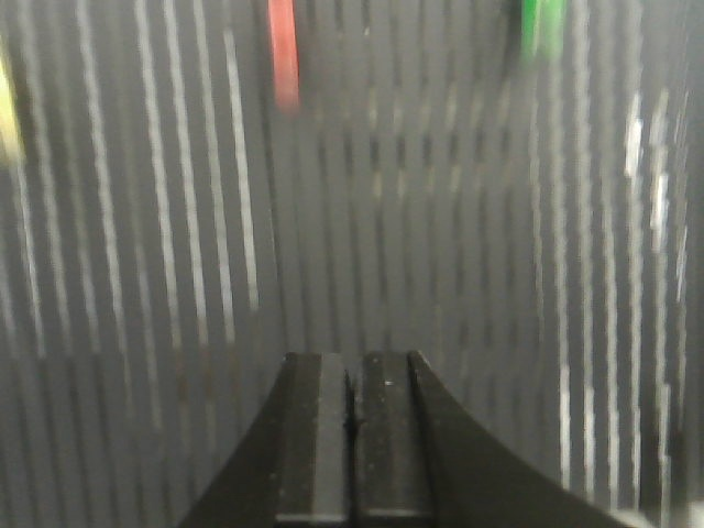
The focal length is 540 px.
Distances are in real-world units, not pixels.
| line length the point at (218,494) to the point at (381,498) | 2.1 cm |
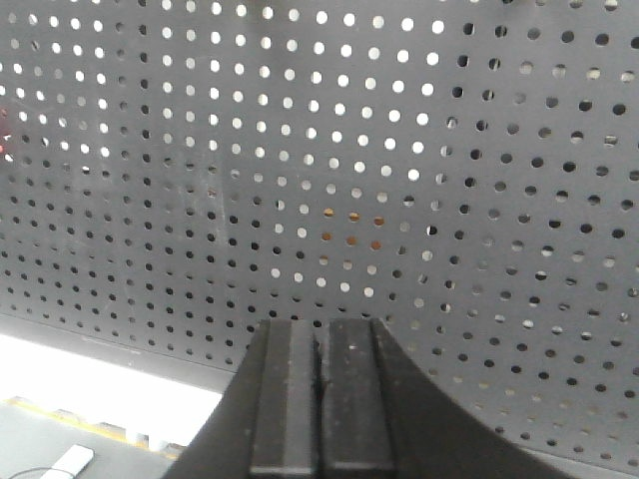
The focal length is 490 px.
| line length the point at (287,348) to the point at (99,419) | 35.5 cm |
